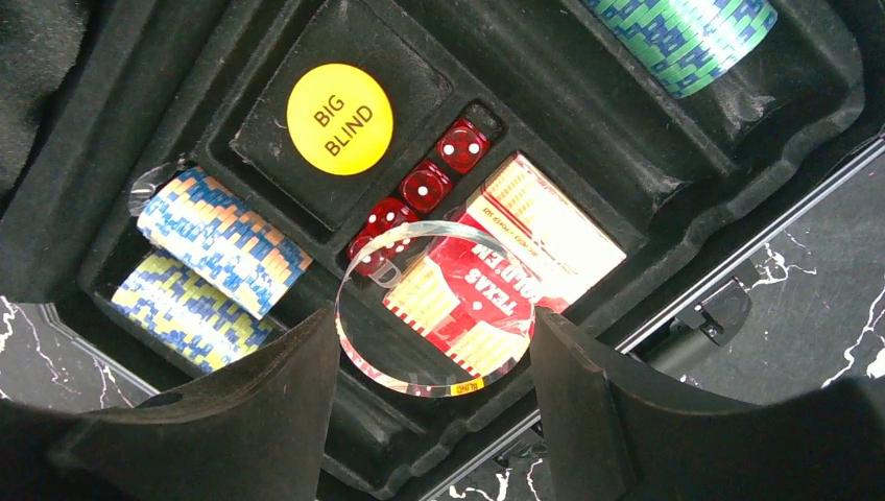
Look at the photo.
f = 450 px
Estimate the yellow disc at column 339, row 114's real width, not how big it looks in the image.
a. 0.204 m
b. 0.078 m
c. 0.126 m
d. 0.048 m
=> d. 0.048 m
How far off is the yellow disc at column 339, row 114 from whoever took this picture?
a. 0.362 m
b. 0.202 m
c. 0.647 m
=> b. 0.202 m
